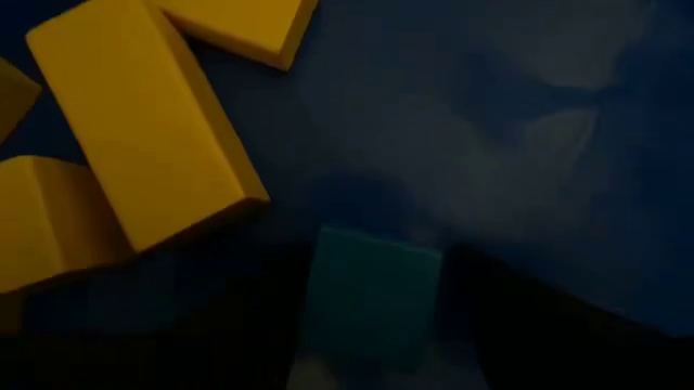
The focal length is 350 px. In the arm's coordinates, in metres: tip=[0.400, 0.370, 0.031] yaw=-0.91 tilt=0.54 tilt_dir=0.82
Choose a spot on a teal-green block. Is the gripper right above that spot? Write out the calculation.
Teal-green block: pixel (373, 287)
Where the gripper would land: (382, 259)
Error right in the picture ≈ -0.003 m
Error up in the picture ≈ -0.008 m
Picture right, in the arm's axes = (cos(yaw), sin(yaw)) = (cos(-0.91), sin(-0.91)) = (0.614, -0.790)
Picture up, in the arm's axes = (-sin(yaw), cos(yaw)) = (0.790, 0.614)
Move = error right * picture right + error up * picture up = -0.003 * (0.614, -0.790) + (-0.008) * (0.790, 0.614) = (-0.008, -0.003) m
Goal = tip + move = (0.400, 0.370) + (-0.008, -0.003) = (0.392, 0.367) m
Length of the move = sqrt((-0.008)^2 + (-0.003)^2) = 0.009 m
Lined up (within 0.02 m)? 0.009 < 0.02, so yes
